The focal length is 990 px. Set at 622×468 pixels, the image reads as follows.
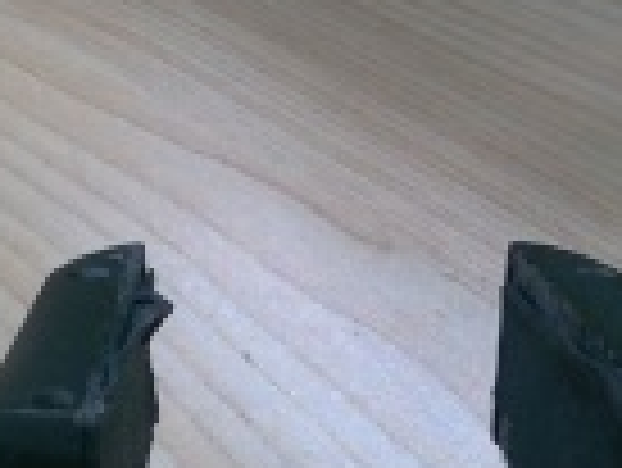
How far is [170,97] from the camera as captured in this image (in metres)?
0.226

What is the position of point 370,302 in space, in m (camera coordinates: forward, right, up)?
(0.188, 0.011, -0.013)

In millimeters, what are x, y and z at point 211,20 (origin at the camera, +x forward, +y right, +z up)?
(236, -24, 51)

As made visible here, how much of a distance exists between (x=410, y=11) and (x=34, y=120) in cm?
9.1

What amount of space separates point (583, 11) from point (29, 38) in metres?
0.132

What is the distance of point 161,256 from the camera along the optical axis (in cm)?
20.3

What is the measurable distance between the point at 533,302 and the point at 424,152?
0.110 meters

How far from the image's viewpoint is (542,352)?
93 mm

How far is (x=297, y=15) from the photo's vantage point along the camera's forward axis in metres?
0.231

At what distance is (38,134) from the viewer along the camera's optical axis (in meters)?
0.228

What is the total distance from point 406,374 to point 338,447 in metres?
0.018

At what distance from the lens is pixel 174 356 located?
0.190m

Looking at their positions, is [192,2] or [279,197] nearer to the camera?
[279,197]

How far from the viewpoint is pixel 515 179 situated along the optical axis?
7.72 inches

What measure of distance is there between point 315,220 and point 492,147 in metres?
0.038

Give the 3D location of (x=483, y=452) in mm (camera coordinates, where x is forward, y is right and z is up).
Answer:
(169, 29, -37)

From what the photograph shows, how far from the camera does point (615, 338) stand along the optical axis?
82 millimetres

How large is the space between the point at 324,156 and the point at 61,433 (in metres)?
0.143

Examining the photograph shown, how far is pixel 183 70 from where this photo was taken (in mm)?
229
